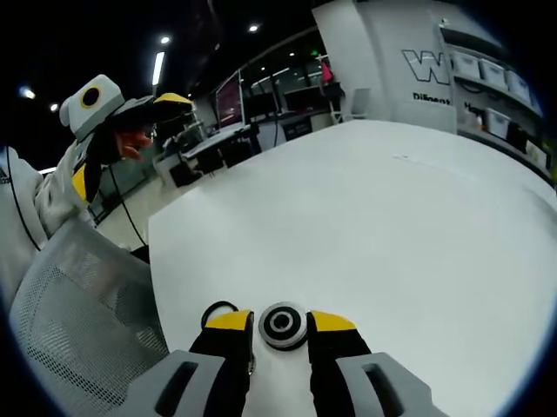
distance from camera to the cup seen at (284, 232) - not in this picture
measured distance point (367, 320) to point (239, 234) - 0.21 meters
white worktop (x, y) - (365, 218)
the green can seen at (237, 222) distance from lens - green can not visible
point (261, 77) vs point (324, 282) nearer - point (324, 282)
